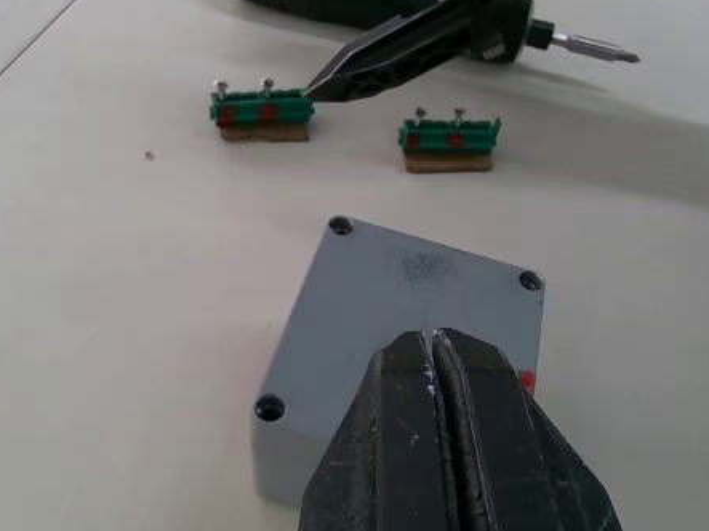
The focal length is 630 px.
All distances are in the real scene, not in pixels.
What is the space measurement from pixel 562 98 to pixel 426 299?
20.9 cm

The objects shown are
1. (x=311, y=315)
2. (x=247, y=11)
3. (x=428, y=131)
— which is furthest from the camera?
(x=247, y=11)

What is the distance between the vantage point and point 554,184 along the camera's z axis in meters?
0.297

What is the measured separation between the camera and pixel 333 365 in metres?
0.161

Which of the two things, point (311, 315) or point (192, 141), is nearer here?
point (311, 315)

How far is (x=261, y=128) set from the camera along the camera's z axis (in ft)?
0.954

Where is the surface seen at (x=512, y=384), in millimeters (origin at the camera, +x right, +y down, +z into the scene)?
(19, 14, 74)

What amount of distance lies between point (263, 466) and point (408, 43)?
0.195m

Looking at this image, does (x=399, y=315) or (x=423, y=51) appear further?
(x=423, y=51)

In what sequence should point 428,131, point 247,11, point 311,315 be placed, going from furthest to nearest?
1. point 247,11
2. point 428,131
3. point 311,315

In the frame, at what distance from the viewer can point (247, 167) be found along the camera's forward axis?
0.280 m

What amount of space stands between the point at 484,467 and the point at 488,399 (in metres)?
0.010

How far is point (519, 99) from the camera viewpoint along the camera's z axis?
33.0cm

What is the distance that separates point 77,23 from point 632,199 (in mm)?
292

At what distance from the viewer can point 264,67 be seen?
0.321 metres

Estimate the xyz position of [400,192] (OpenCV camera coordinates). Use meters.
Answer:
(0.021, -0.032, 0.281)

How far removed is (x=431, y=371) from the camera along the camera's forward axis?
7.6 centimetres

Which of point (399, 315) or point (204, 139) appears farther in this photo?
point (204, 139)

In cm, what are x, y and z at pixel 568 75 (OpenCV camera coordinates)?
(11.9, -10.5, 35.2)

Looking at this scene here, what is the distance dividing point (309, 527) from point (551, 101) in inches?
12.38

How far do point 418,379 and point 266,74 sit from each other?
0.272 m

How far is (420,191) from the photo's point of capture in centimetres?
28.3

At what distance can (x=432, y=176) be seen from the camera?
0.289 m
